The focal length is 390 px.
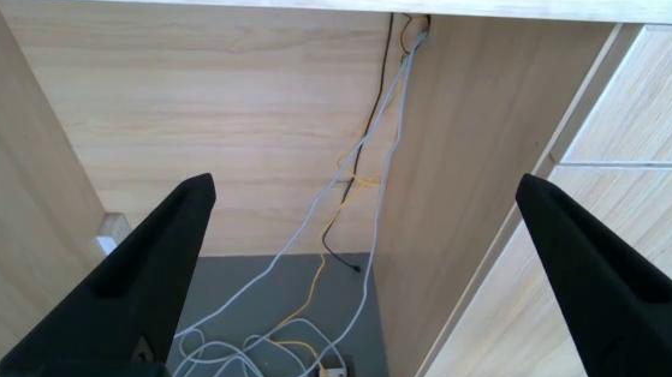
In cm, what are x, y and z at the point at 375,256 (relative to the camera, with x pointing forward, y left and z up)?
(117.1, -11.5, -20.4)

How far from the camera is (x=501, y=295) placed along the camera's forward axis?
54.7 cm

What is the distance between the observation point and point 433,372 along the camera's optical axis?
72.5 cm

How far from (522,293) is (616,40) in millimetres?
352

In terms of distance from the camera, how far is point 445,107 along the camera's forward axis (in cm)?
63.3

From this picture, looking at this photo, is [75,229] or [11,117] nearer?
[11,117]

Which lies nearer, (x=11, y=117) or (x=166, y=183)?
(x=11, y=117)

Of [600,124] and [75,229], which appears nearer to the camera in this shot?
[600,124]

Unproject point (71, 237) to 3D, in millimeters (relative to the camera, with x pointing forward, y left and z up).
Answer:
(893, 595, -110)

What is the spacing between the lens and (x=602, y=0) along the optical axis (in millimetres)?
282

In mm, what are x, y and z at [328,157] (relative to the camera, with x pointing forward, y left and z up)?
(971, 19, 71)

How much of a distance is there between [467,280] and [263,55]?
0.56 meters

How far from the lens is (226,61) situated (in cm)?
79.7

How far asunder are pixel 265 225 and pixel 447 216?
25.15 inches

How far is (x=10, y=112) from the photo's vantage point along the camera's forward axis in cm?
72.7

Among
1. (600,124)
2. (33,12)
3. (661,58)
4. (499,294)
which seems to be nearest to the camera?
(661,58)

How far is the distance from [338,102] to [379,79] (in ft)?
0.33

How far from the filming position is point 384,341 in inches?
42.31

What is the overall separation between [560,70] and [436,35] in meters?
0.34

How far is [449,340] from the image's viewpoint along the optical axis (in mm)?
633

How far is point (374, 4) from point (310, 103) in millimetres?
600

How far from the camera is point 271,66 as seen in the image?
808 mm

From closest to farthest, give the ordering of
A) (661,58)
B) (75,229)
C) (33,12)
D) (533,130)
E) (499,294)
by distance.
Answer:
1. (661,58)
2. (533,130)
3. (499,294)
4. (33,12)
5. (75,229)
